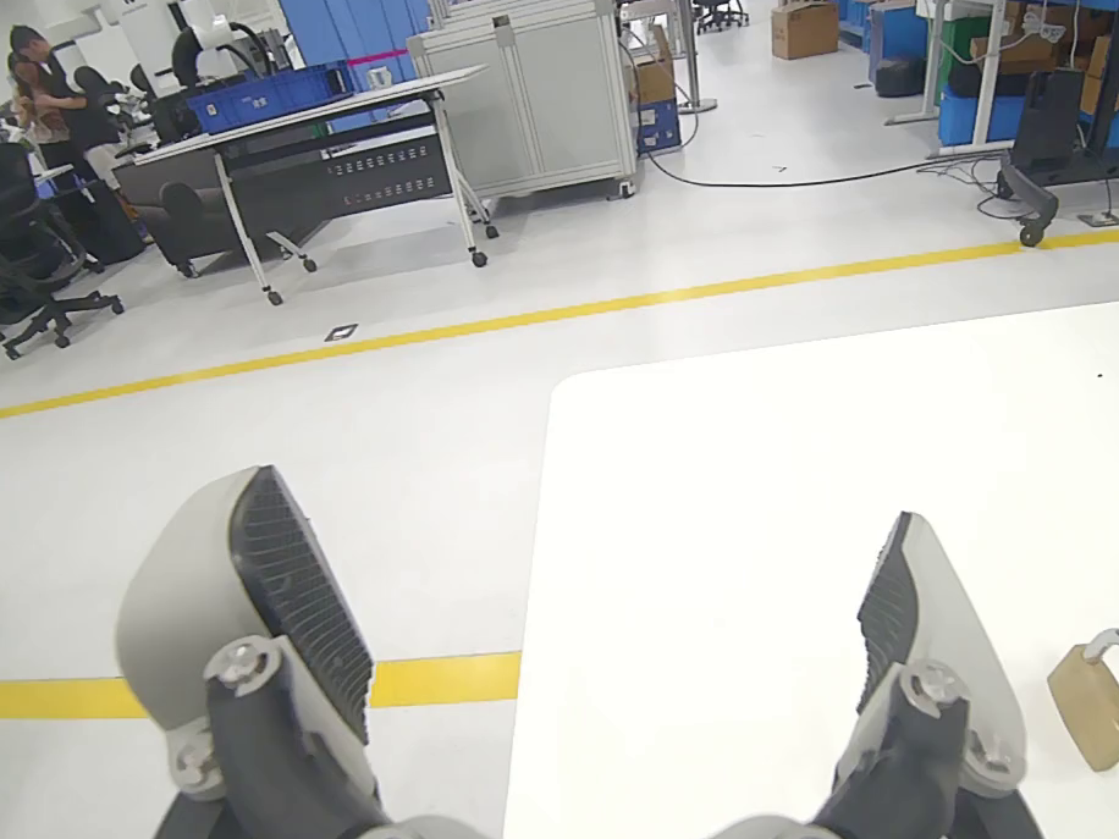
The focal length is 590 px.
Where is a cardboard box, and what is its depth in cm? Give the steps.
Pixel: (806, 27)
Opposite edges: (773, 34), (838, 27)
Size in the image = sqrt((838 - 773)^2 + (34 - 27)^2) = 65 px
Physical size: about 57.6 cm
Distance from the camera = focal length * physical size / size in the image = 590 * 57.6 / 65 = 522.8 cm
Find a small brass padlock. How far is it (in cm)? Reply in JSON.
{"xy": [1104, 726], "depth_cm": 23.3}
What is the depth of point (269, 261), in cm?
335.3
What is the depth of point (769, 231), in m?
2.438
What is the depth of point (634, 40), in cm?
353.8
